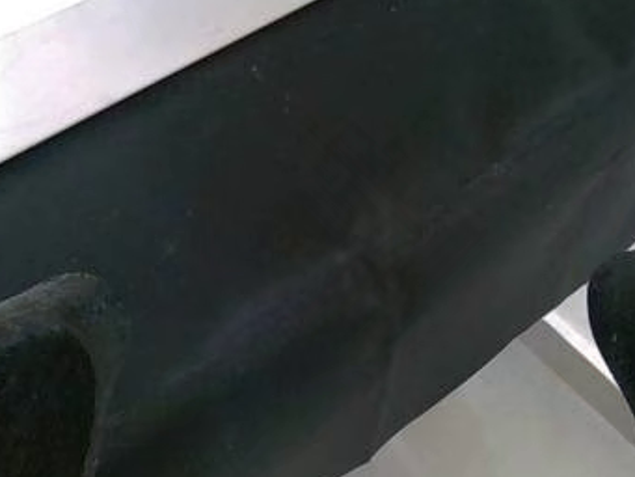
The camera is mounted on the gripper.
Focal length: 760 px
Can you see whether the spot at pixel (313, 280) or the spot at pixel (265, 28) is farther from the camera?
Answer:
the spot at pixel (265, 28)
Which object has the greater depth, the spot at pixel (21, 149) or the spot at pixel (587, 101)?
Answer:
the spot at pixel (587, 101)
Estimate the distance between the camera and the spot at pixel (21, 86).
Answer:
175mm
